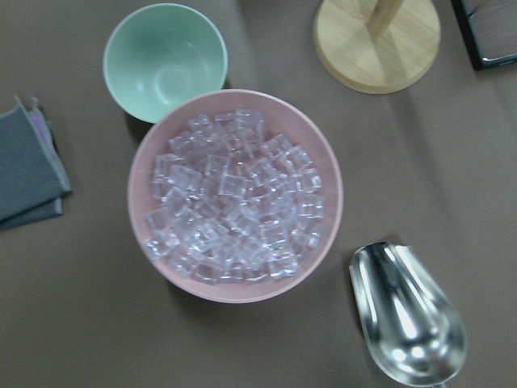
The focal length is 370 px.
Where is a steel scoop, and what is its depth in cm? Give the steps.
Pixel: (414, 329)
Edge pixels: (362, 327), (449, 300)
Apparent size = √((449 - 362)² + (327 - 300)²) = 91 px
Real size ≈ 9.4 cm
Depth = focal length · real size / apparent size = 370 · 9.4 / 91 = 38.2 cm
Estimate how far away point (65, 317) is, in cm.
43.1
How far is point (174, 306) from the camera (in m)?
0.429
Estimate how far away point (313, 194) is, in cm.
36.0
